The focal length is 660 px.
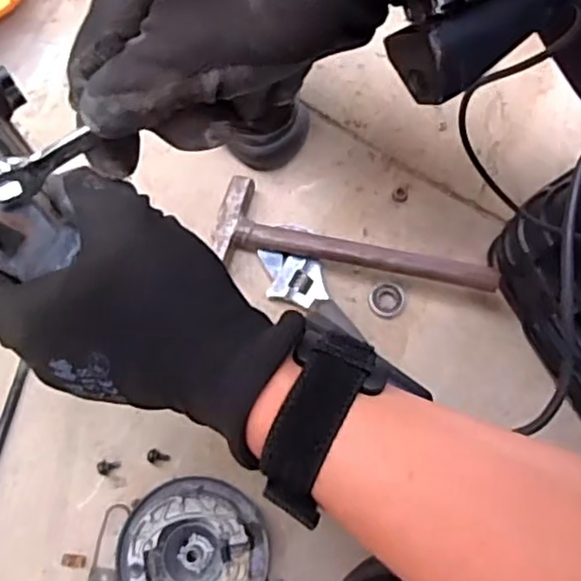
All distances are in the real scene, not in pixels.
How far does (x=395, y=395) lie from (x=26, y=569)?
1.626ft

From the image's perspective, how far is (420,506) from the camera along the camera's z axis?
212mm

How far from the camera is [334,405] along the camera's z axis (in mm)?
229

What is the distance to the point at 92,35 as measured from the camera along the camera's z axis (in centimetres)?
22.9

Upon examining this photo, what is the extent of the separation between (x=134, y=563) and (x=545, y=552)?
17.05 inches

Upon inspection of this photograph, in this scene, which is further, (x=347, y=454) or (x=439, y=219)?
(x=439, y=219)

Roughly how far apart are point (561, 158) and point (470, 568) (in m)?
0.602

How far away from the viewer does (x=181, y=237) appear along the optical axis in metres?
0.269

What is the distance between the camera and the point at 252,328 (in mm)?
249

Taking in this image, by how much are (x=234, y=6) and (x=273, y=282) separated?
18.58 inches

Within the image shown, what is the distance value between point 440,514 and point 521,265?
447 mm

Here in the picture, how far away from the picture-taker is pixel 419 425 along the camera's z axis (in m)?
0.227

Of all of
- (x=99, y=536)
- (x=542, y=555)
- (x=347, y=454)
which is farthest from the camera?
(x=99, y=536)

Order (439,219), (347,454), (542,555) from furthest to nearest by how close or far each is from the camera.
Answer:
1. (439,219)
2. (347,454)
3. (542,555)

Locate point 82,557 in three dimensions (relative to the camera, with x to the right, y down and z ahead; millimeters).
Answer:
(-186, 238, 605)

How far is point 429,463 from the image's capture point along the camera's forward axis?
0.217 metres

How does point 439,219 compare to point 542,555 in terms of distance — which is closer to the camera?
point 542,555

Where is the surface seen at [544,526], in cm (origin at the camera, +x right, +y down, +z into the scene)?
(7.7, 7.1, 20.3)

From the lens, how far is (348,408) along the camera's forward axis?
22.9 cm

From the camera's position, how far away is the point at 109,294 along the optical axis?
0.243 m

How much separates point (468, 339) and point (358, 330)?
0.111 metres

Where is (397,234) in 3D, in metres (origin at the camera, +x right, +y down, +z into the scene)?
(0.113, -0.061, 0.694)
